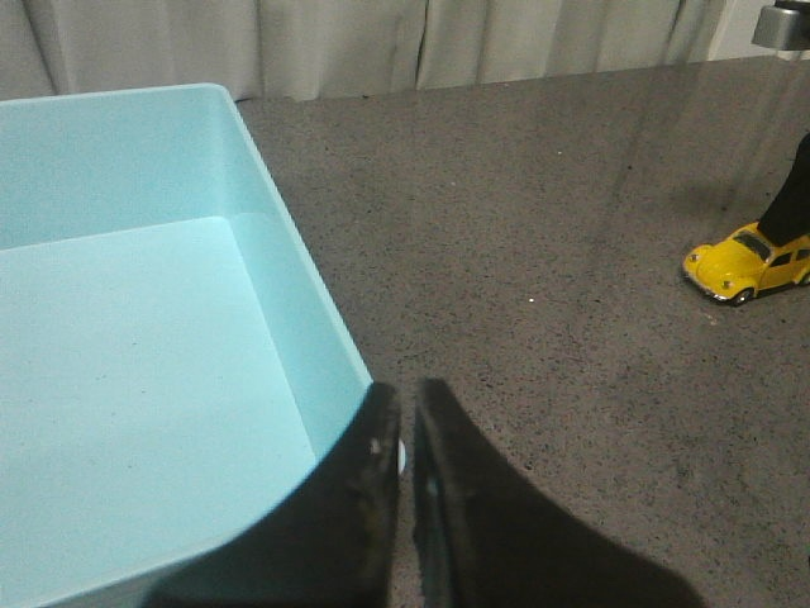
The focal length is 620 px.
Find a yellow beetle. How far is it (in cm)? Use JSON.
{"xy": [738, 269], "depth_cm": 44.0}
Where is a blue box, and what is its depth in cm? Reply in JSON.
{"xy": [184, 373], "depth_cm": 35.6}
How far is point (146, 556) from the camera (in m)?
0.277
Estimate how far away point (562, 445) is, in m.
0.342
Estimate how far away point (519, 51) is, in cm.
72.5
